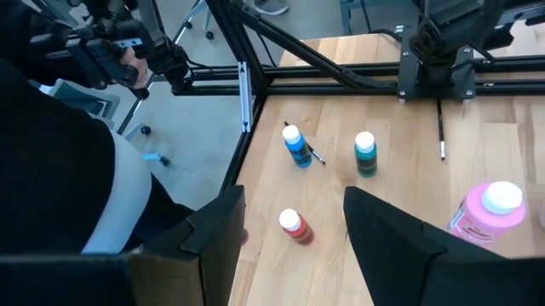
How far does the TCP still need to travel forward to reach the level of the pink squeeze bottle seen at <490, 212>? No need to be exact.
around 14 centimetres
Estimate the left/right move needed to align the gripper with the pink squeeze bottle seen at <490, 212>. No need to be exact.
21 centimetres to the right
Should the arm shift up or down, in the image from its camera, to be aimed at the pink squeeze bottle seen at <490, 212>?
down
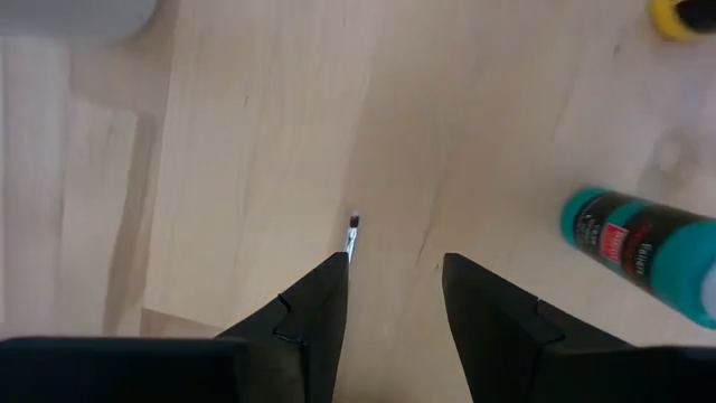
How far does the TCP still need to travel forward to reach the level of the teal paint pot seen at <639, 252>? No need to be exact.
around 2 centimetres
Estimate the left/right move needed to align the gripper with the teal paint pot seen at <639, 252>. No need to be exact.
9 centimetres to the right
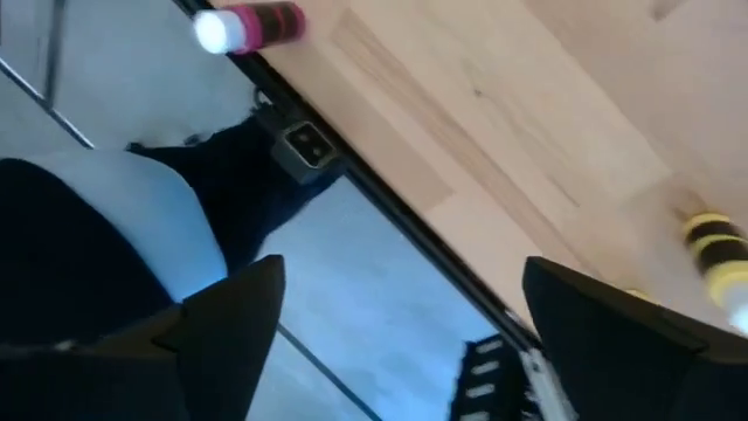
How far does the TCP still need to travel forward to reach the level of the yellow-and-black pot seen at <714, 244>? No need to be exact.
around 13 centimetres
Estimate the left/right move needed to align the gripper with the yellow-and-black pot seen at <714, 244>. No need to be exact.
22 centimetres to the right
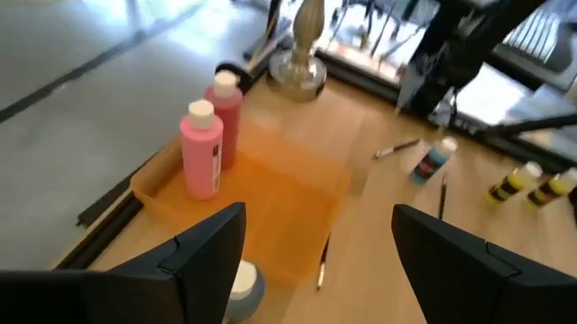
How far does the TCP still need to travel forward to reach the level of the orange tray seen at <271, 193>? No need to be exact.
around 33 centimetres
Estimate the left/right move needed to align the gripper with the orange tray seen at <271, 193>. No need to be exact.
4 centimetres to the left
